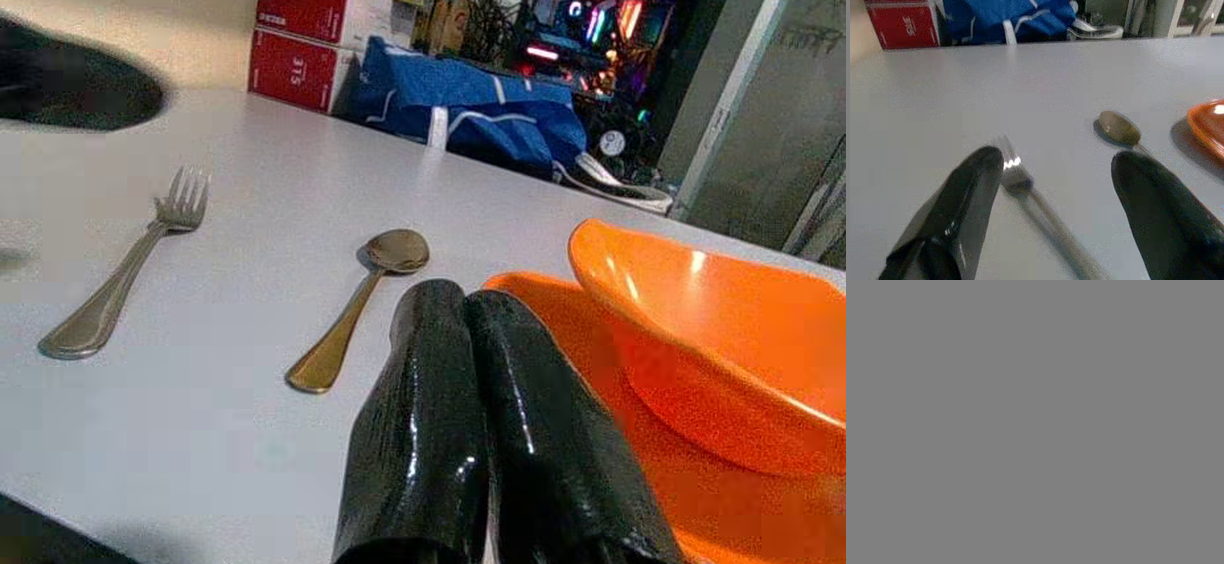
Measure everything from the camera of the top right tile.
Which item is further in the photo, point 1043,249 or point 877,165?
point 877,165

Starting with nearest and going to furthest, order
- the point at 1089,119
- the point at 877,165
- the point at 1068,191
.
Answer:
the point at 1068,191, the point at 877,165, the point at 1089,119

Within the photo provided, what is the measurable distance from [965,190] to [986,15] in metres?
0.640

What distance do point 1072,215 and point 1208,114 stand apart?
220mm

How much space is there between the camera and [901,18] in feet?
1.992

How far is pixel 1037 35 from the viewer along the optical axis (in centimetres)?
67.9

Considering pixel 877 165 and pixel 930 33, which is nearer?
pixel 877 165

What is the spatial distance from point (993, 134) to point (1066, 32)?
558 millimetres

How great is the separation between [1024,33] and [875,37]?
38.8cm

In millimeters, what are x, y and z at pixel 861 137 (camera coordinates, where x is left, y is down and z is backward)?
(209, -2, -275)

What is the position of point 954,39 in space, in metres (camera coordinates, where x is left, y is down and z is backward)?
(0.245, -0.290, -0.678)

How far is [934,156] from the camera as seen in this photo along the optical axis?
244mm

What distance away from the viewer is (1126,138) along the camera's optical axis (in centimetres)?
25.8

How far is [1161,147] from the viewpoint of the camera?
0.833 feet

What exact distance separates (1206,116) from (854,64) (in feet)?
2.155

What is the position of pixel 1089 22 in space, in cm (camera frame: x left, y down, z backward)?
(-18.1, -42.4, -84.9)

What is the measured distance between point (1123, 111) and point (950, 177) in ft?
0.947

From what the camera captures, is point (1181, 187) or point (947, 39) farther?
point (947, 39)

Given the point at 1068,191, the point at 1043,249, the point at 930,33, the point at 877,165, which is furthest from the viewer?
the point at 930,33

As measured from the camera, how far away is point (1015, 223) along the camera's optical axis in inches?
7.00

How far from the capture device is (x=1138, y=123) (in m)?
0.294

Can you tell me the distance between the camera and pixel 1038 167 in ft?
0.750

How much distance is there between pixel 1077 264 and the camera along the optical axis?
15.2 centimetres
